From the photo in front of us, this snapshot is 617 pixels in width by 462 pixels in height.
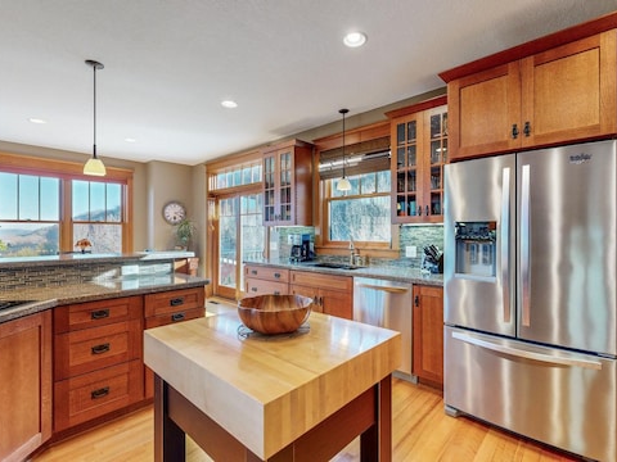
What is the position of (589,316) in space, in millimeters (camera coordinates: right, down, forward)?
(1539, 467, 1691)

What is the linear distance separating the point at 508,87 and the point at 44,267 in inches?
133

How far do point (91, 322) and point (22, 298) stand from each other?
1.30 ft

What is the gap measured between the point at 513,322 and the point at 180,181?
6383 mm

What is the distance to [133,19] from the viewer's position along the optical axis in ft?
7.12

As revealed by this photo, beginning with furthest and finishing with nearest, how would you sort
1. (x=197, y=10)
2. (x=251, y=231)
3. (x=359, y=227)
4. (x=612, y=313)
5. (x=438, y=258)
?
(x=251, y=231) > (x=359, y=227) > (x=438, y=258) > (x=197, y=10) > (x=612, y=313)

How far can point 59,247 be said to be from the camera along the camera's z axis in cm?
585

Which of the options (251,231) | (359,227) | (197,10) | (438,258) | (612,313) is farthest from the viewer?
(251,231)

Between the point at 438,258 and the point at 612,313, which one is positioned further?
the point at 438,258

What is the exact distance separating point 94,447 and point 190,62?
2.74 metres

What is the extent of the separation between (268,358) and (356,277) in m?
2.05

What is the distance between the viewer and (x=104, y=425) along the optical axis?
7.45ft

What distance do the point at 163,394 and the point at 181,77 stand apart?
8.73 ft

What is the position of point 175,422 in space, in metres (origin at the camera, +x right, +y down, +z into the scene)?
(-0.48, 0.70, 1.23)

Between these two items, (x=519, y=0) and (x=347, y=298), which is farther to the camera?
(x=347, y=298)

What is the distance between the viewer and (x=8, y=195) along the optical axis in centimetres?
542

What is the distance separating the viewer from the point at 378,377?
3.59ft

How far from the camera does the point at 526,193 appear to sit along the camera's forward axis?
187 centimetres

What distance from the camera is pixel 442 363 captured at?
245 cm

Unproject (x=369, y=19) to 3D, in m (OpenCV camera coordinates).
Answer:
(0.40, -1.35, 2.07)

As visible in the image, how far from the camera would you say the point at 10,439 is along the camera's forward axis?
180cm

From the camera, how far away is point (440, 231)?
3.09 m
